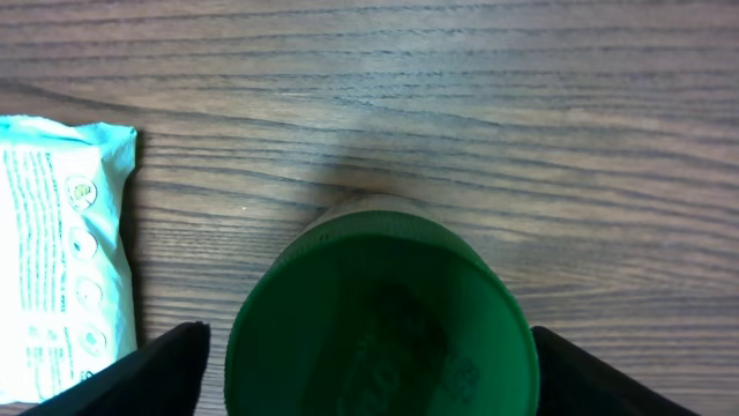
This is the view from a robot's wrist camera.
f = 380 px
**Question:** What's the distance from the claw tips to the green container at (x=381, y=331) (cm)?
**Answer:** approx. 2.8 centimeters

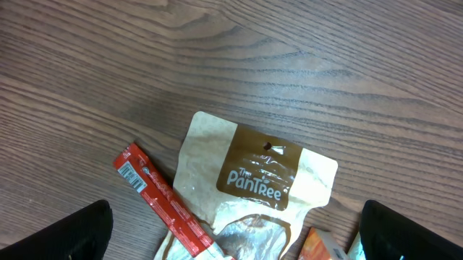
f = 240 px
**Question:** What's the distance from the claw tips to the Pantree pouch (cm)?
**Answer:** approx. 12.6 centimeters

